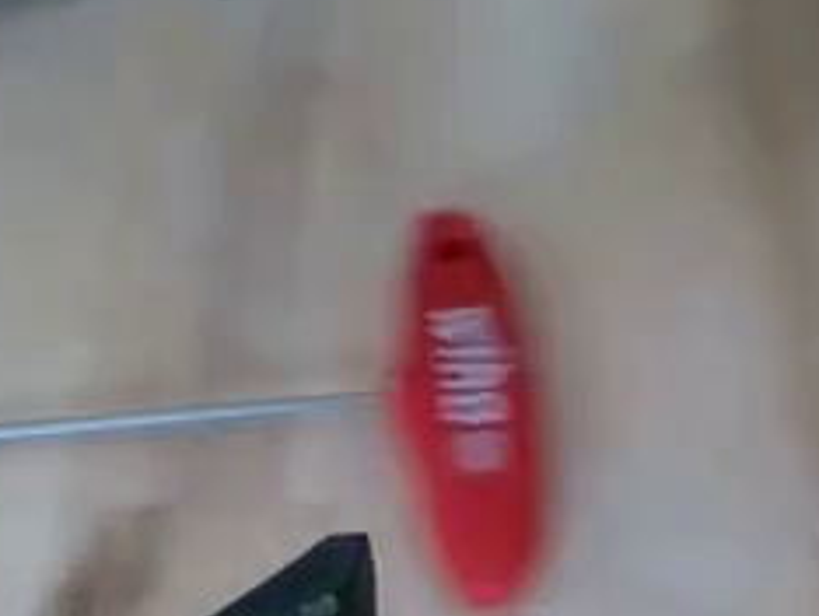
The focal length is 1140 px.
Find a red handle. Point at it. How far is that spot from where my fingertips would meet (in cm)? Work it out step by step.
Where the fingertips would meet: at (614, 593), depth ≈ 10.9 cm
Red handle: at (463, 393), depth ≈ 19.4 cm
Ahead = object depth − fingertip depth = 19.4 − 10.9 = 8.5 cm
Right of the fingertips ≈ -1.7 cm
Down from the fingertips ≈ -2.0 cm
Distance = √(ahead² + right² + down²) = √(8.5² + (-1.7)² + (-2.0)²) = 8.9 cm
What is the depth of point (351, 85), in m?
0.252
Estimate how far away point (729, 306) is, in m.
0.232
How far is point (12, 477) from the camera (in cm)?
19.1
